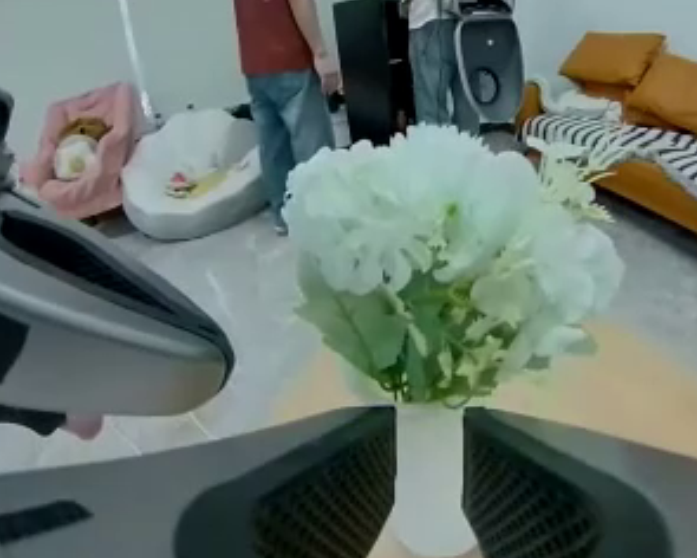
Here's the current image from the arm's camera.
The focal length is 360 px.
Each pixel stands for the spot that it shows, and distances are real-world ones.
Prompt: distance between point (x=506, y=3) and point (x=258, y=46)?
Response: Approximately 1.07 m.

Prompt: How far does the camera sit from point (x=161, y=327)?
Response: Approximately 0.10 m.

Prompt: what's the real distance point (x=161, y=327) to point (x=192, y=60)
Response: Approximately 2.74 m.

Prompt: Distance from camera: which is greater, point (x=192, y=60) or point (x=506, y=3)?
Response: Point (x=192, y=60).

